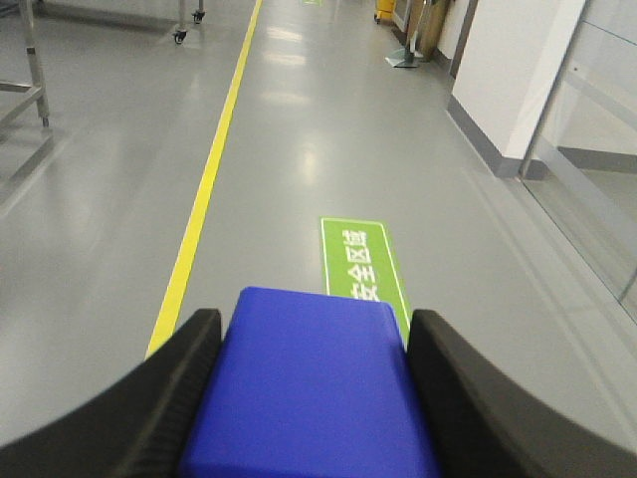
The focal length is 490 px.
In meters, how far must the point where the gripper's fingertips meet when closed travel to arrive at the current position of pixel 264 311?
0.03

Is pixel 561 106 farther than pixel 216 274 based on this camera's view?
Yes

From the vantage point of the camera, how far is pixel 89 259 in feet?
5.13

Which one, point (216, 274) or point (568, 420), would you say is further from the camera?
point (216, 274)

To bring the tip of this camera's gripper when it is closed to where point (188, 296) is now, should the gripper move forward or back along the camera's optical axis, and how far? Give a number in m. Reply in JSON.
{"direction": "forward", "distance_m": 1.416}

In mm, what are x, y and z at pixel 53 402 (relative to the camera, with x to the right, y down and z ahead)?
(-628, 425, 1179)

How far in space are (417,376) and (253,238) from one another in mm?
1741

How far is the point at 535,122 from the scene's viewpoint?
2438 mm

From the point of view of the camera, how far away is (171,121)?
2.50 meters

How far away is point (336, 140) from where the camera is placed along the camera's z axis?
2679 millimetres

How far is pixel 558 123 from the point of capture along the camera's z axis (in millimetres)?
2295

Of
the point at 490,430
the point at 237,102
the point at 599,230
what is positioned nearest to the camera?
the point at 490,430

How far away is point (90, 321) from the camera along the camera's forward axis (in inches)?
55.22

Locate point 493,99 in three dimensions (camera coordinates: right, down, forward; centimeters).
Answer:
(93.8, -66.9, 267.3)

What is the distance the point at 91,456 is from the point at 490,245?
2.09m

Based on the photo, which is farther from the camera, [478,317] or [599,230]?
[599,230]

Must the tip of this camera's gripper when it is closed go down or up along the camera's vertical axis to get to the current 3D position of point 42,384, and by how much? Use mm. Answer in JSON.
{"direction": "down", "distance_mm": 365}

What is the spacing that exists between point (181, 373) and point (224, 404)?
23 millimetres

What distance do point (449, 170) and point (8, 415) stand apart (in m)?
2.11

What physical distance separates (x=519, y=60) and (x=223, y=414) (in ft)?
8.79

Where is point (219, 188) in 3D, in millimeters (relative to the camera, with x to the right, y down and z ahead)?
(-421, -147, 2093)

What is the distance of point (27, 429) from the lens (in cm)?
111.4

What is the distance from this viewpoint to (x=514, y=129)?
8.039 feet

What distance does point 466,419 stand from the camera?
82 mm

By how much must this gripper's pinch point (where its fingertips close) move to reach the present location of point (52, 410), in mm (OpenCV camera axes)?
(-621, 408, 1041)

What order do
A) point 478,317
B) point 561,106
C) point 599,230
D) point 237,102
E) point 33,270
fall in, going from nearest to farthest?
1. point 33,270
2. point 478,317
3. point 599,230
4. point 561,106
5. point 237,102

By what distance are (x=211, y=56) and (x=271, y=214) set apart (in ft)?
6.82
